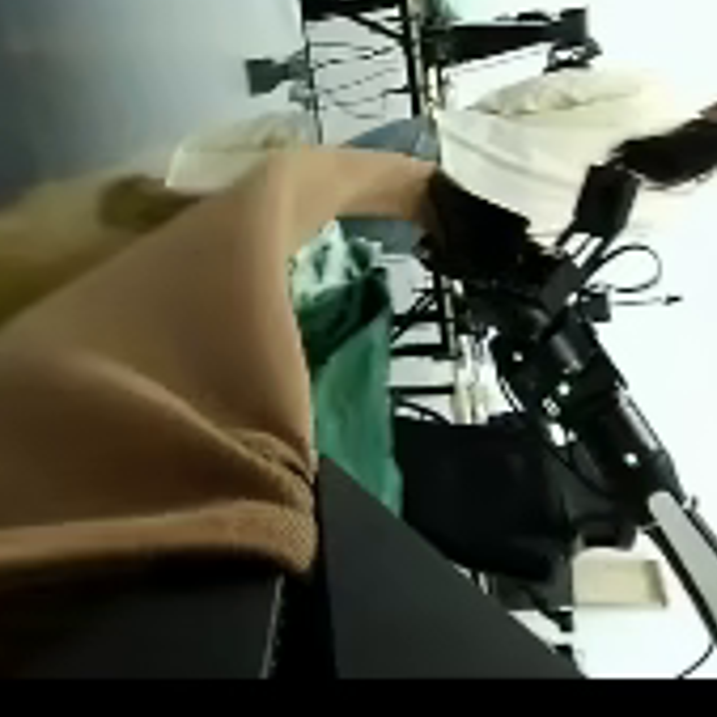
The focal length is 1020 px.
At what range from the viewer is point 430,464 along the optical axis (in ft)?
6.91

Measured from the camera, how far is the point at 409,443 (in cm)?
209.8

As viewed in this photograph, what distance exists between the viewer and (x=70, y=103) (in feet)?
1.71

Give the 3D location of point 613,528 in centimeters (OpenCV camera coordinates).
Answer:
(51.9, 34.7, 212.3)

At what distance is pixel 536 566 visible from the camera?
2163 millimetres

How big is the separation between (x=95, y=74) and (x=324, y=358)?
42.1 cm

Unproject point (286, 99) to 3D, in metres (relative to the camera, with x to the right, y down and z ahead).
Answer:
(-0.071, -0.257, 1.002)

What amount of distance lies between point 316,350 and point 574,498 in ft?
4.24

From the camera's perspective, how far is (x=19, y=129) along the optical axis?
0.47m

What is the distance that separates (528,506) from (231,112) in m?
1.45

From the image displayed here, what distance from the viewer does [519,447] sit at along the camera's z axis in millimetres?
2057

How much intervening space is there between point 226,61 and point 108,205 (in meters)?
0.31

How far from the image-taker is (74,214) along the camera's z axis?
1.677 feet

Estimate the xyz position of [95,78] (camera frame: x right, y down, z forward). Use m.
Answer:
(-0.147, -0.157, 0.560)

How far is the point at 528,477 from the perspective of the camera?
206.5 cm

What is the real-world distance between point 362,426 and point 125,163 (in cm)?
49.6

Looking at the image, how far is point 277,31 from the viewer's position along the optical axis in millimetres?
1001

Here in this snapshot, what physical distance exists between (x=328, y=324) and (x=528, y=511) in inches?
49.60
